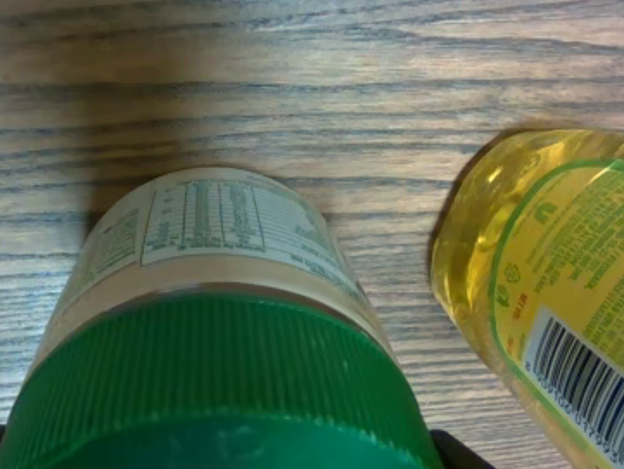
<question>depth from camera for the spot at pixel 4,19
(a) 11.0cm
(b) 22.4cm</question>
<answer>a</answer>
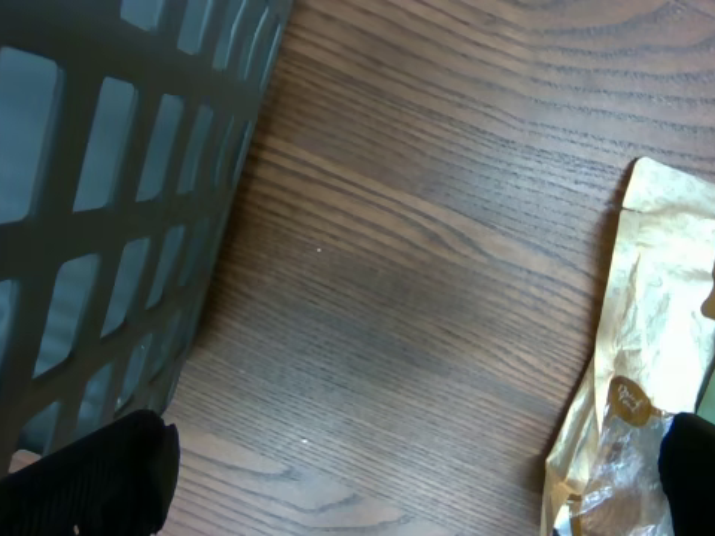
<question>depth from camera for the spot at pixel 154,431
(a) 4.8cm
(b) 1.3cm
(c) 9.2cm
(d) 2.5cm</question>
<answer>c</answer>
